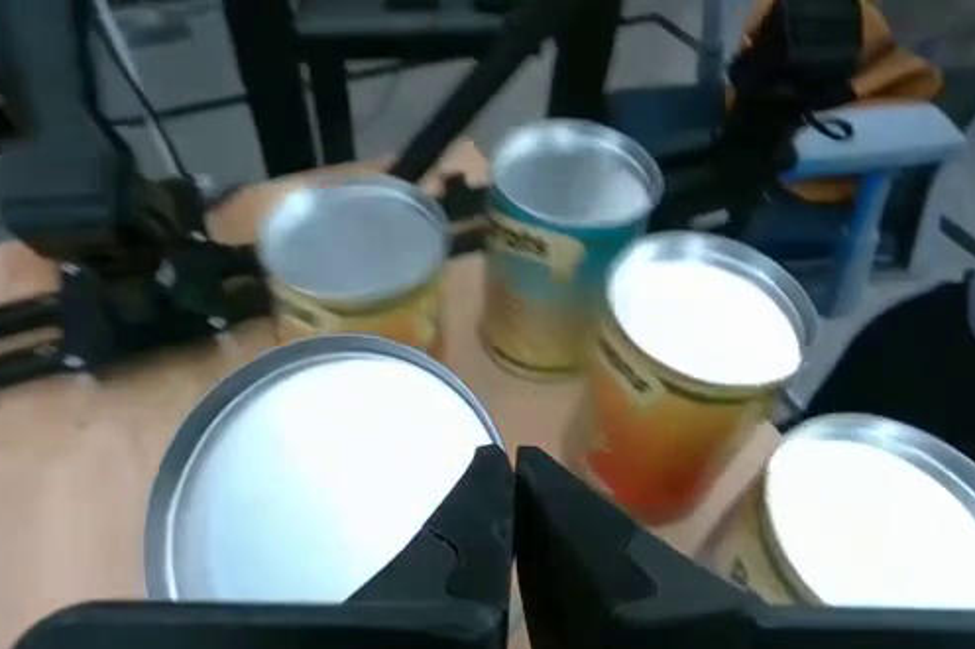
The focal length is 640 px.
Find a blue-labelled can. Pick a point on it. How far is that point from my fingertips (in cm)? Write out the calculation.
Where the fingertips would meet: pixel (507, 471), depth ~ 11.0 cm
Blue-labelled can: pixel (574, 176), depth ~ 25.6 cm
Forward = object depth - fingertip depth = 25.6 - 11.0 = 14.6 cm
Right of the fingertips ~ 4.1 cm
Down from the fingertips ~ -9.3 cm
Total distance = sqrt(forward**2 + right**2 + down**2) = sqrt(14.6**2 + 4.1**2 + (-9.3)**2) = 17.8 cm
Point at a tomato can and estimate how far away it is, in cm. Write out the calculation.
Position in the image: (352, 233)
Opposite edges: (260, 257), (441, 268)
Size in the image = sqrt((441 - 260)**2 + (268 - 257)**2) = 181 px
Actual size ~ 6.3 cm
Distance = focal length * actual size / size in the image = 640 * 6.3 / 181 = 22.3 cm
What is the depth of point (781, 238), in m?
1.004
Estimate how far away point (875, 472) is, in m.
0.180
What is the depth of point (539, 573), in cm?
8.2
